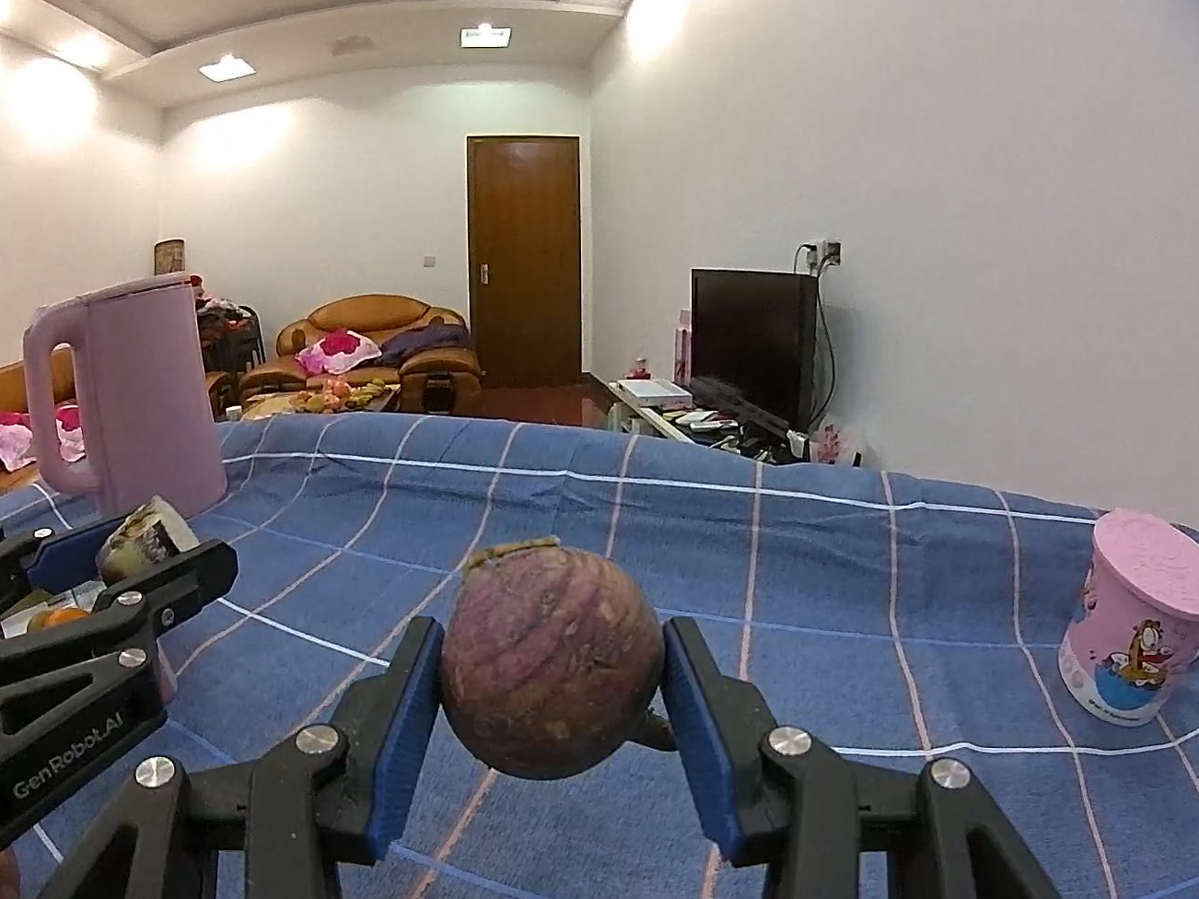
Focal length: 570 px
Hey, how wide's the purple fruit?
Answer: 4.1 centimeters.
